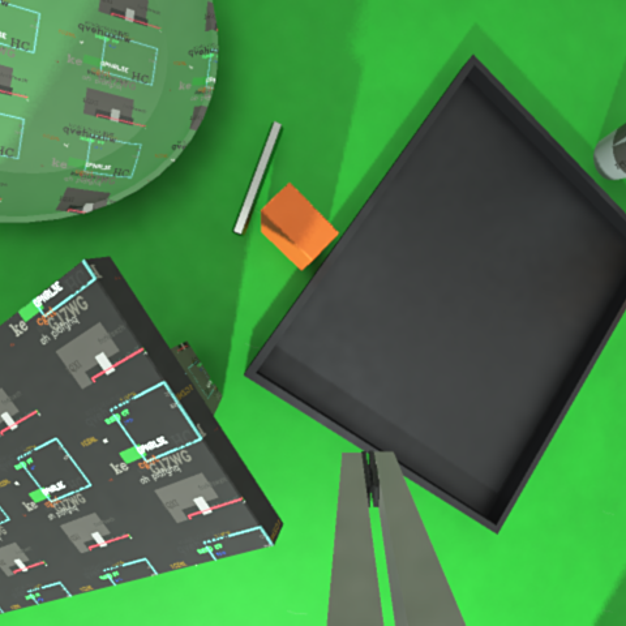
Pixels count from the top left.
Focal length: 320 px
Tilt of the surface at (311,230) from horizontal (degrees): 0
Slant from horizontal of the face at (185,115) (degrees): 29
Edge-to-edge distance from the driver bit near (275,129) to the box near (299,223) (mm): 9
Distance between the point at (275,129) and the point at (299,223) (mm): 91
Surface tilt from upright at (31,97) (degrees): 90
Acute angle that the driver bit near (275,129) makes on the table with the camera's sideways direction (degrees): 71
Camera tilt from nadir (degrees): 8
